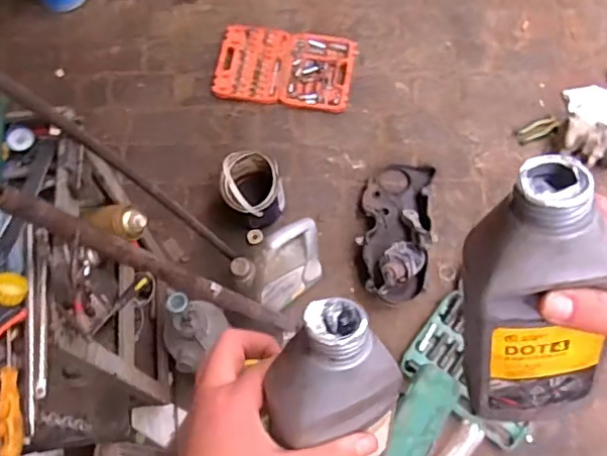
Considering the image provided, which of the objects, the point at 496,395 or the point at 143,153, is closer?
the point at 496,395

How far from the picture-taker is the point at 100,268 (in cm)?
103.8

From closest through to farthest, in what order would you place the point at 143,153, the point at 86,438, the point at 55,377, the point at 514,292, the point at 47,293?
the point at 514,292 < the point at 47,293 < the point at 55,377 < the point at 86,438 < the point at 143,153

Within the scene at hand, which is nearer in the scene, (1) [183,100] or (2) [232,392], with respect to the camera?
(2) [232,392]

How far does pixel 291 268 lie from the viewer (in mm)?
1311

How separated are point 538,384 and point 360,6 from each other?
1566mm

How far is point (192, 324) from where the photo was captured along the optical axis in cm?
119.9

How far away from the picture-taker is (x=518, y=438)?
135.0 cm

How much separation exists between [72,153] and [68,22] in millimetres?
1091

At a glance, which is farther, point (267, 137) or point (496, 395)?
point (267, 137)

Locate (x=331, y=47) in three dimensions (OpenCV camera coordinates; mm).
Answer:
(78, -505, 1683)

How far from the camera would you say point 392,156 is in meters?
1.61

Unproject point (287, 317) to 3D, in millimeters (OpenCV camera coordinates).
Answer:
(-37, 212, 1410)

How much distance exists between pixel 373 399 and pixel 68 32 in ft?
5.55

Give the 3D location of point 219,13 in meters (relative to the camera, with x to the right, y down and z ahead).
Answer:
(-0.241, -0.614, 1.721)

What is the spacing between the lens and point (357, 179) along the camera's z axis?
1580 mm

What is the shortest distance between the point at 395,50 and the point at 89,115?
87.0 centimetres

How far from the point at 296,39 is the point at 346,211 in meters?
0.53

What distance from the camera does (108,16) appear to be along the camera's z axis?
68.67 inches

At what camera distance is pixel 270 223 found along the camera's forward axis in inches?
61.90

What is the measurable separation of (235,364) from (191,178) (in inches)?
49.02

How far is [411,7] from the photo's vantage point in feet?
5.68

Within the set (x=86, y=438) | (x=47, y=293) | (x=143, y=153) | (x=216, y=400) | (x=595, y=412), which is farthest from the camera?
(x=143, y=153)
